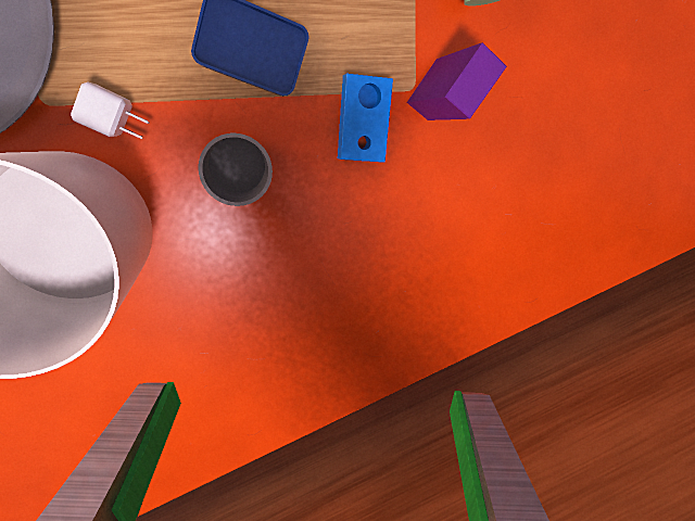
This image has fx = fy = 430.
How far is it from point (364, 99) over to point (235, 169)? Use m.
0.127 m.
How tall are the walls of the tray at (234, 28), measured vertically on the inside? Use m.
0.008 m.
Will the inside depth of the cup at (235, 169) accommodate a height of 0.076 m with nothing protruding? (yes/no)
No.
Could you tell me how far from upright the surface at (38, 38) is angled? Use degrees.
68 deg.
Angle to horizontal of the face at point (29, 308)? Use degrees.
88 deg.
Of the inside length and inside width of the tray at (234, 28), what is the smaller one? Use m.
0.052 m.
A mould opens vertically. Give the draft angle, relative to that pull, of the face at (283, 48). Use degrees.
90 deg.
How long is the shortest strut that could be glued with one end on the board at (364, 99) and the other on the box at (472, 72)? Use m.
0.019 m.
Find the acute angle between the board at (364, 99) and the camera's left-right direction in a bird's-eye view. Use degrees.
86 deg.
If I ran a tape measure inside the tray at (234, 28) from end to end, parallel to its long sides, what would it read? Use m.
0.078 m.
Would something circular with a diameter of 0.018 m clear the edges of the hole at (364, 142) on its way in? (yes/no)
No.
